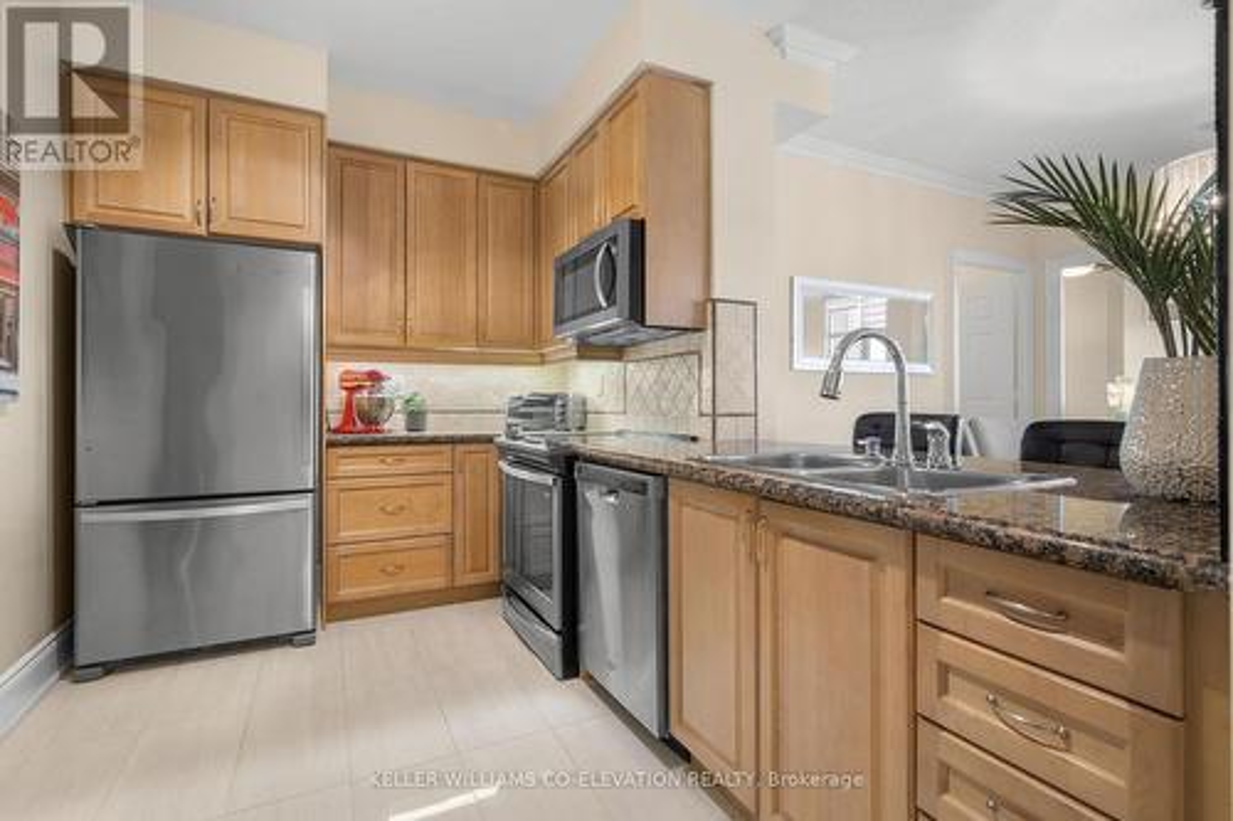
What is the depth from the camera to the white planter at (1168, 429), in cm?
100.3
